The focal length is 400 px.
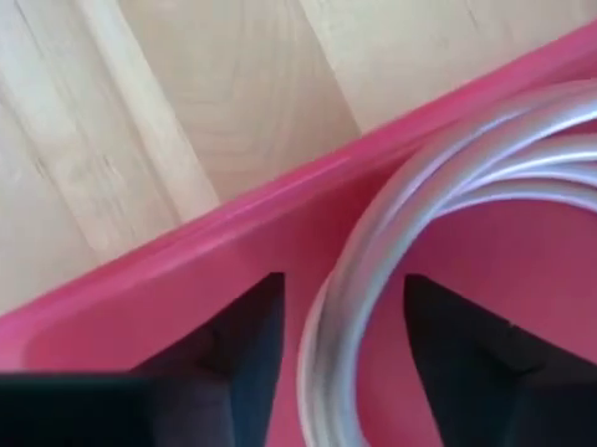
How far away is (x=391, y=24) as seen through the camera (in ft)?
0.366

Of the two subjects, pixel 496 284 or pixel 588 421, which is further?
pixel 496 284

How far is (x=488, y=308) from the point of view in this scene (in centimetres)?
11.7

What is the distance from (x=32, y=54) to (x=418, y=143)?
121mm

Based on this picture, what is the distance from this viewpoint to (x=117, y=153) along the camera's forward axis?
12.9 centimetres

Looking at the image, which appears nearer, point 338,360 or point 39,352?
point 338,360

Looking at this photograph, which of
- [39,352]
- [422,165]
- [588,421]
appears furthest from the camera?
[39,352]

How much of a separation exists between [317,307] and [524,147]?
69 mm

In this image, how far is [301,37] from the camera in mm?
115

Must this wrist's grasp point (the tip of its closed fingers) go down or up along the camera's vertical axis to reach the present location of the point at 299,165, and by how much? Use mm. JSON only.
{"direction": "up", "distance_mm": 36}

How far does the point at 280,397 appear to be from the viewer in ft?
0.427

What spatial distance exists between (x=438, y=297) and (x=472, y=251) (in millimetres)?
34

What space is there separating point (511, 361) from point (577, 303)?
7.3 centimetres

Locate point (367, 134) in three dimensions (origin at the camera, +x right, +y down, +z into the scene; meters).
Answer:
(0.020, -0.026, 0.117)

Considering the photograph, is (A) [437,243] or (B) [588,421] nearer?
(B) [588,421]

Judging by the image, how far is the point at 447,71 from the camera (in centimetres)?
11.2

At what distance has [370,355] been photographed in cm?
12.2

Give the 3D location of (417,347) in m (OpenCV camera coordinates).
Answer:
(0.028, 0.030, 0.096)

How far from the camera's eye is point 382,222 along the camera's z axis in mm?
95

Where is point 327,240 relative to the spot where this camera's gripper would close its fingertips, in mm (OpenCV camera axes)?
(-5, -13, 13)

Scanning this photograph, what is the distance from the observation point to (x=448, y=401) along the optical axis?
8.0cm

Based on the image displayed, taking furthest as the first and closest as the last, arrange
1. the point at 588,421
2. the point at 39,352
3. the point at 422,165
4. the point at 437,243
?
the point at 39,352
the point at 437,243
the point at 422,165
the point at 588,421

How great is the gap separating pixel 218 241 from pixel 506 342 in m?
0.086

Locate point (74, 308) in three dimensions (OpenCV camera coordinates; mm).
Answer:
(-73, 28, 133)

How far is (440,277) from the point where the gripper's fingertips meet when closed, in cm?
2.9

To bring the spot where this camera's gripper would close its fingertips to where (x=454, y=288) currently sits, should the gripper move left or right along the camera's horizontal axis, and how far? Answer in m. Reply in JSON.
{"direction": "right", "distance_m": 0.032}
